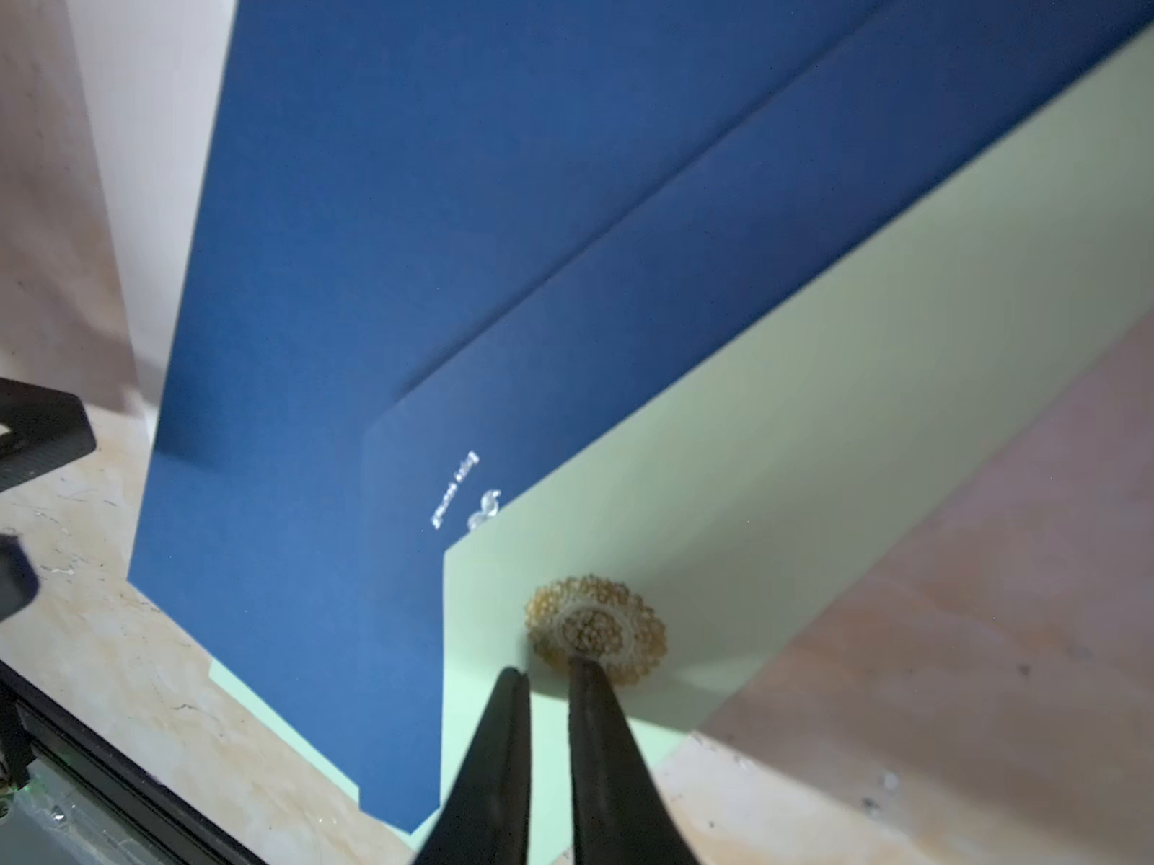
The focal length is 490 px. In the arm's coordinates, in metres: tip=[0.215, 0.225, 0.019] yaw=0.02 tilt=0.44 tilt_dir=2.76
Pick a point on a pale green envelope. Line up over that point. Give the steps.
Pale green envelope: at (741, 499)
Going straight down, the gripper lands at: (560, 675)
Gap right in the image ≈ 0.030 m
Gap up in the image ≈ 0.042 m
Image right, in the arm's axes = (cos(yaw), sin(yaw)) = (cos(0.02), sin(0.02)) = (1.000, 0.020)
Image up, in the arm's axes = (-sin(yaw), cos(yaw)) = (-0.020, 1.000)
Move = gap right × image right + gap up × image up = 0.030 × (1.000, 0.020) + 0.042 × (-0.020, 1.000) = (0.029, 0.043) m
Goal = tip + move = (0.215, 0.225) + (0.029, 0.043) = (0.244, 0.268) m
Distance to move = √(0.029² + 0.043²) = 0.052 m
Lined up to begin with (within 0.02 m)? 0.052 ≥ 0.02, so no
